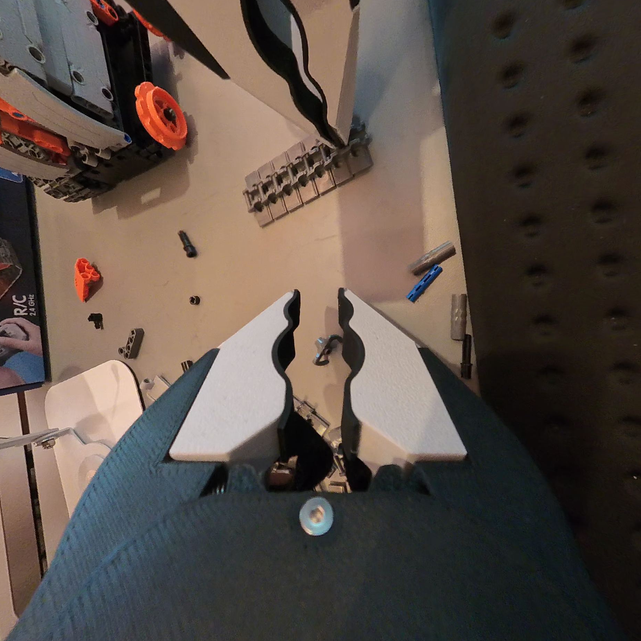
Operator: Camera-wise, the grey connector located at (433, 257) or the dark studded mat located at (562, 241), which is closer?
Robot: the dark studded mat
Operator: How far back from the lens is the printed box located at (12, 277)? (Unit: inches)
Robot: roughly 11.6 in
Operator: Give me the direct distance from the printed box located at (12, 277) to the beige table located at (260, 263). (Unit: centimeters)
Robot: roughly 29.7 cm
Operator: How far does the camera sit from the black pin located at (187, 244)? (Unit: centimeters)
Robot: roughly 22.1 cm
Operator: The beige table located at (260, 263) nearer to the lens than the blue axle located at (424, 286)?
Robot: no
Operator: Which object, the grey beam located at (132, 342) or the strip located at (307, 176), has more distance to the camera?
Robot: the grey beam
